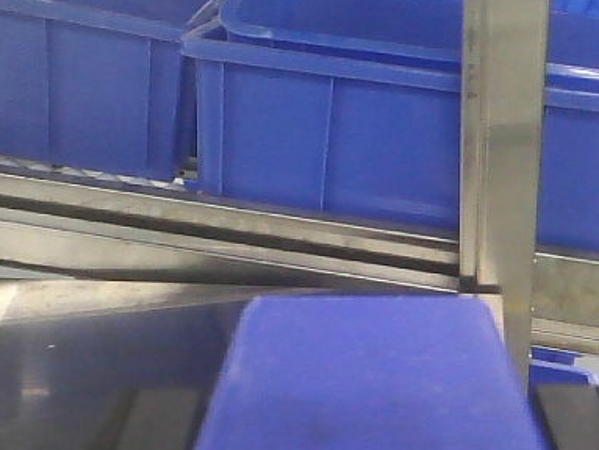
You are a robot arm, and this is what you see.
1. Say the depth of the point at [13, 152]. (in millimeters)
809 mm
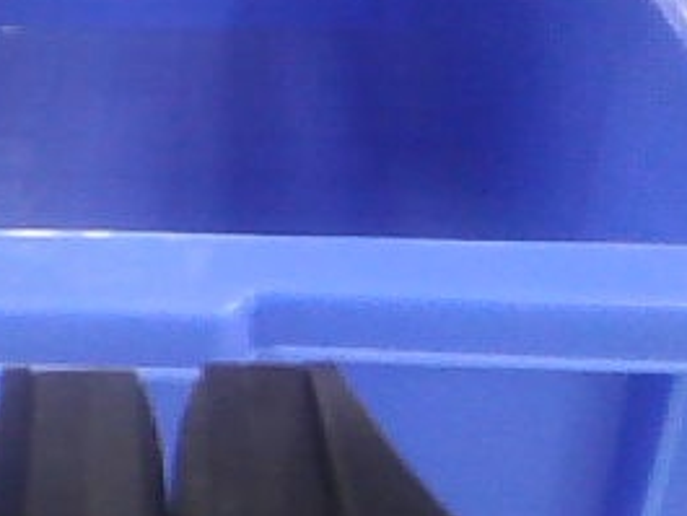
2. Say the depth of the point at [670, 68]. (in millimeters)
304 mm
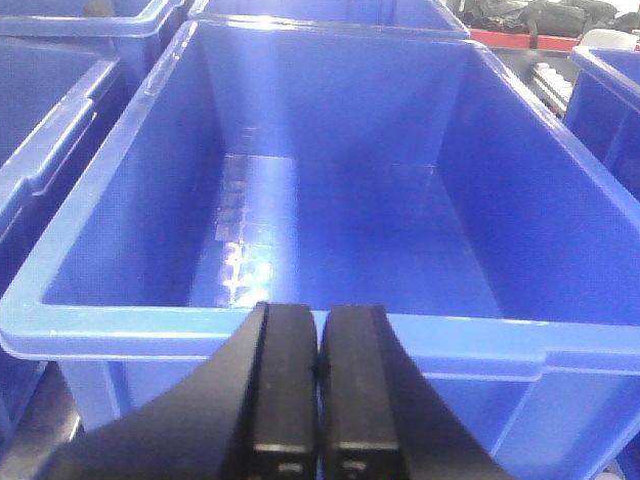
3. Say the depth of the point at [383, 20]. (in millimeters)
946 mm
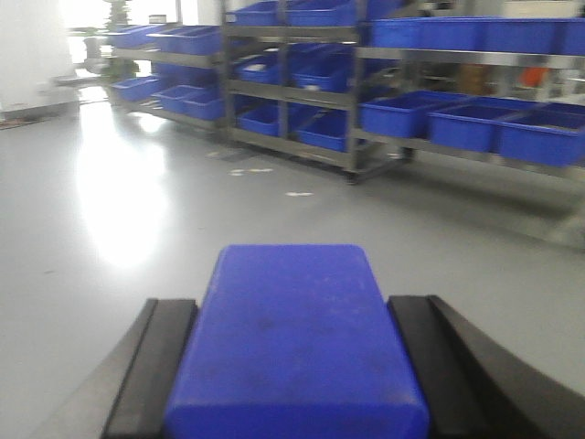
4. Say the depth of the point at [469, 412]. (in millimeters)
83 mm
